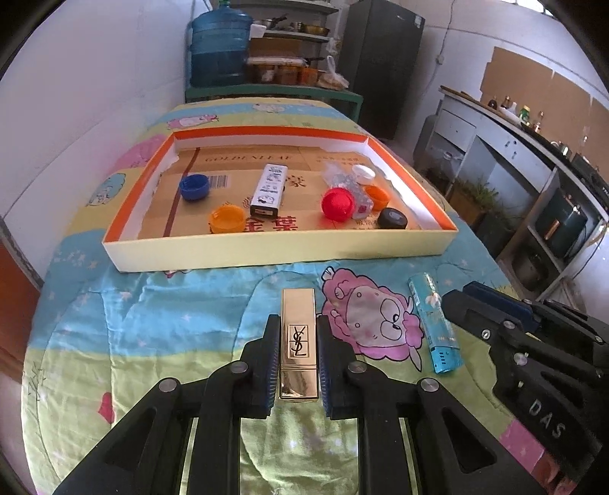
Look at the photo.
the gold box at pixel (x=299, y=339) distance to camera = 10.9 centimeters.
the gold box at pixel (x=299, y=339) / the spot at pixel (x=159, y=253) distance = 10.8 centimeters.
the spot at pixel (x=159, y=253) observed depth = 13.9 centimeters.
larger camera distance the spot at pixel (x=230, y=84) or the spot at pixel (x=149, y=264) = The spot at pixel (x=230, y=84).
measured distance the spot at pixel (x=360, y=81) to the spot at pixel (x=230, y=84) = 136.6 centimeters.
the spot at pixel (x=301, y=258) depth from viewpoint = 17.3 centimeters.
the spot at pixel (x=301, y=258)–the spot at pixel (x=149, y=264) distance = 11.3 centimeters.
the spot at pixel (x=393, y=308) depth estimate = 15.9 centimeters.
